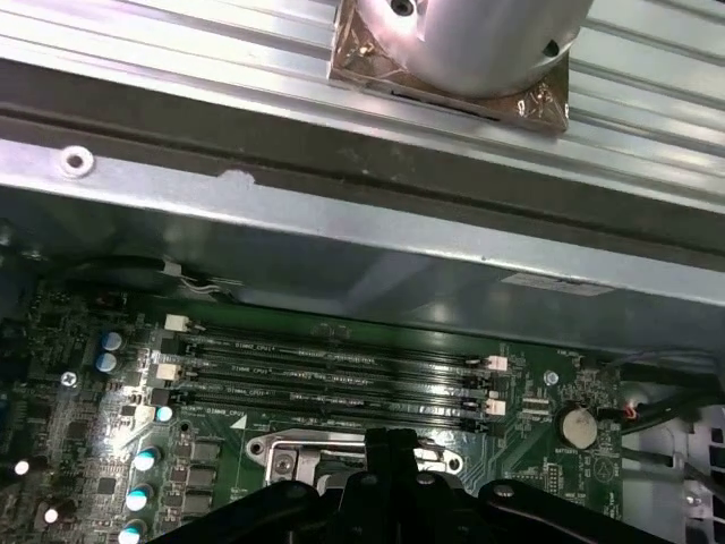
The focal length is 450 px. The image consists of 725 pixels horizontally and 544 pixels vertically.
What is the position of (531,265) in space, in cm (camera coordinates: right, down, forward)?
(3.0, -0.2, 7.8)

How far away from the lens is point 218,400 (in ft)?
0.656

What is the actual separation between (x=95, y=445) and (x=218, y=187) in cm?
17.1

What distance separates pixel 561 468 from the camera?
228 millimetres

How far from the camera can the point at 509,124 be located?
0.292 metres

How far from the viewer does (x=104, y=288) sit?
19.8cm

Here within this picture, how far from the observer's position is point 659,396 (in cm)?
26.4

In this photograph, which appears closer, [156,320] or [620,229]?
[620,229]

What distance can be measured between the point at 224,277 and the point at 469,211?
12.2 cm

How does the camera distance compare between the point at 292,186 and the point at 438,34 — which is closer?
the point at 292,186

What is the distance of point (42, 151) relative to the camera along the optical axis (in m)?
0.065

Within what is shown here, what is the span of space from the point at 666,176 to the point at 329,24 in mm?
251

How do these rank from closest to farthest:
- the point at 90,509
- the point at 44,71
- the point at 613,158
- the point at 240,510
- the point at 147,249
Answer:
the point at 44,71 → the point at 240,510 → the point at 147,249 → the point at 90,509 → the point at 613,158

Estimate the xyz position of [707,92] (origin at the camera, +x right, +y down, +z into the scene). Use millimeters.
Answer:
(263, -140, 337)

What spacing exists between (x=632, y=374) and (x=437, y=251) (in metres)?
0.248

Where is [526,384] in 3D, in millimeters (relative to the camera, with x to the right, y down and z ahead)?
(87, 56, 233)

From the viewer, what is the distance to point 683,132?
323mm

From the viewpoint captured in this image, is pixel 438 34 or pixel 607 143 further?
pixel 607 143

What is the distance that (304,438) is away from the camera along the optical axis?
0.203 metres

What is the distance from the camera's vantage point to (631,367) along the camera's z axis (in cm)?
26.4

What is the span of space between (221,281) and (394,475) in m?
0.106

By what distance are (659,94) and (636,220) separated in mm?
321

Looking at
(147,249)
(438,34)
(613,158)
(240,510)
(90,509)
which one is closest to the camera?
(240,510)
